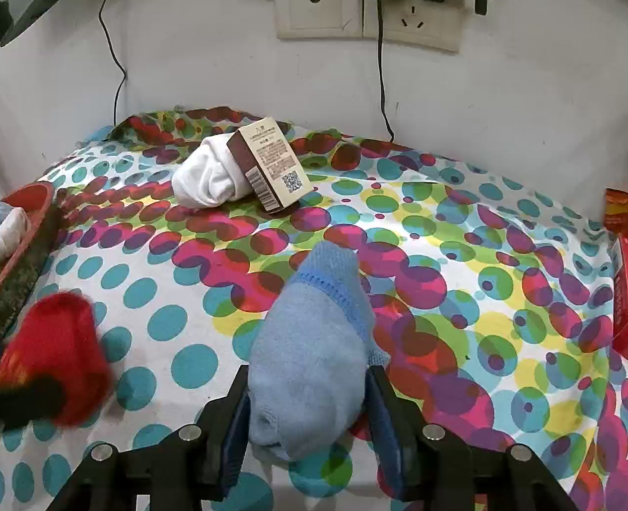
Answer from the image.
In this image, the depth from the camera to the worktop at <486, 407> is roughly 108 mm.
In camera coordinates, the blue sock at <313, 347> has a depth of 77 mm.
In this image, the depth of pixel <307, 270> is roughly 93 mm.
